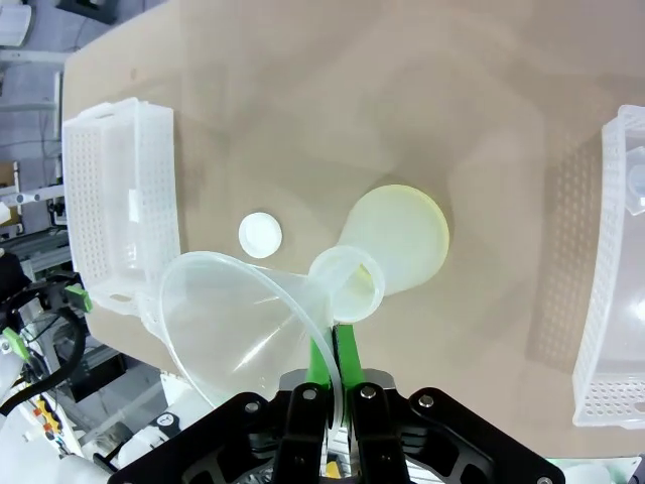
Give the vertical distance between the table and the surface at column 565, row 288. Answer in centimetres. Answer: About 0cm
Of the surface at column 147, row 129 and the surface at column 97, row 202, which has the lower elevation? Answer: The surface at column 97, row 202
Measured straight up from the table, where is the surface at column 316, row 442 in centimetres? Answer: About 30cm
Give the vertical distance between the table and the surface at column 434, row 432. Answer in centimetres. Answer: About 28cm
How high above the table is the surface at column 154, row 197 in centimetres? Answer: About 4cm
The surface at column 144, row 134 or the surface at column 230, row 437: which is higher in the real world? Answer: The surface at column 230, row 437
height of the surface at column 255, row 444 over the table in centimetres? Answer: About 30cm
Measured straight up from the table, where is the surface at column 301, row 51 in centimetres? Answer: About 0cm
